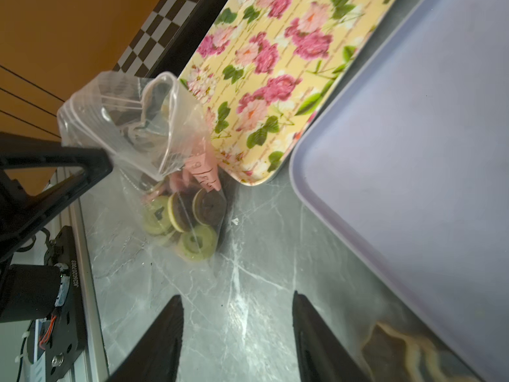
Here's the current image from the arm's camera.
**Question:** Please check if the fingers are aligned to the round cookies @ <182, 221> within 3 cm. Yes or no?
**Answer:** No.

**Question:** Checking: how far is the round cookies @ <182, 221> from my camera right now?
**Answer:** Roughly 17.4 cm.

